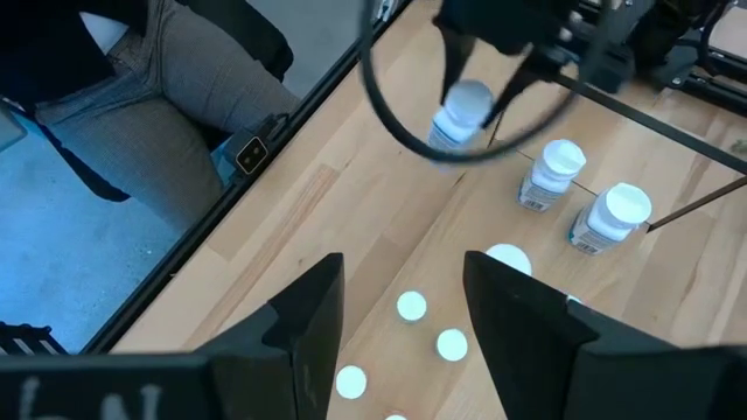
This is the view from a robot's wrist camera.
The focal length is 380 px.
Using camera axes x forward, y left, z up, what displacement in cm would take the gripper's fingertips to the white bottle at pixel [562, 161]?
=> (24.9, -17.1, 6.4)
